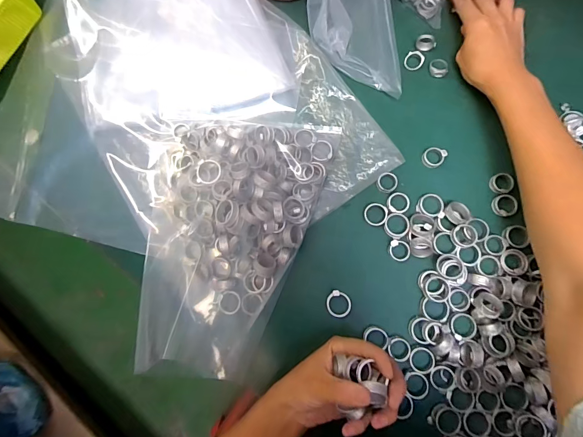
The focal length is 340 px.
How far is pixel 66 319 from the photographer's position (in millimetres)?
1149

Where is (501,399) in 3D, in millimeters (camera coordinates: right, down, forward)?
(207, 178, 361)

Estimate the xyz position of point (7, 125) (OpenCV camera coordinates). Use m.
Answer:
(-0.383, -0.127, 0.442)

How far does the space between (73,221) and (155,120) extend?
162 mm

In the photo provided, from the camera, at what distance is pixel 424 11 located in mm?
415

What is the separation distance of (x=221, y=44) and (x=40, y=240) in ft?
3.548

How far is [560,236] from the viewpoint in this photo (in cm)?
29.4

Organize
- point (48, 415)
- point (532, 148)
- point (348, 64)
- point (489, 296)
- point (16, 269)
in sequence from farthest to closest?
point (16, 269) → point (48, 415) → point (348, 64) → point (489, 296) → point (532, 148)

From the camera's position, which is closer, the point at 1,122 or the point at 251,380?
the point at 251,380

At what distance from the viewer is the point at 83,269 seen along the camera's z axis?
1170 millimetres

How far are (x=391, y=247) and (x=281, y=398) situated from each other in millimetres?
189

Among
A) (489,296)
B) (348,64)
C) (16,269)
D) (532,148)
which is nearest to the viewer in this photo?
(532,148)

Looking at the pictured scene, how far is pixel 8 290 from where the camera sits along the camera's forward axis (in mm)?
1147

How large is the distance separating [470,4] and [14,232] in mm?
1372

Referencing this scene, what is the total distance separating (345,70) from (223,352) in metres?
0.359

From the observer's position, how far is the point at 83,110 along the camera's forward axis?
41.6 cm

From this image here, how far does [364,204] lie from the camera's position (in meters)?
0.396

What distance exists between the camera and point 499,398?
1.182 ft

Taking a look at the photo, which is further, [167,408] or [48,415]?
[167,408]

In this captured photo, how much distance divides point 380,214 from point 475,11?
9.95 inches

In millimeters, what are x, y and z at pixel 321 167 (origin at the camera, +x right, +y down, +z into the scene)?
(34, -60, 394)

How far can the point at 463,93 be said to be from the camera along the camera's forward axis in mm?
400

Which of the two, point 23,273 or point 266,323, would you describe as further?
point 23,273
